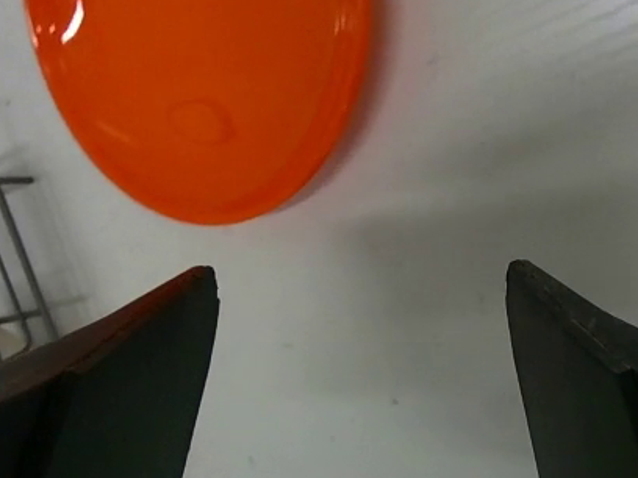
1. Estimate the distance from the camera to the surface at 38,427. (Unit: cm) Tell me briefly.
Roughly 7.8 cm from the viewpoint.
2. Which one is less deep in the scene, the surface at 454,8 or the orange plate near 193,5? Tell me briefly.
That would be the surface at 454,8.
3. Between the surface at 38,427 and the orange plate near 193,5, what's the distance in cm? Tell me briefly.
I'd say 16.9 cm.
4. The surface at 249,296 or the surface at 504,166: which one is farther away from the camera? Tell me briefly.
The surface at 249,296 is further.
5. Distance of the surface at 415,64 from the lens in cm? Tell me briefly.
17.6 cm.
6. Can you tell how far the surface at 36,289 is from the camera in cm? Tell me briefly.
It's roughly 32.7 cm from the lens.
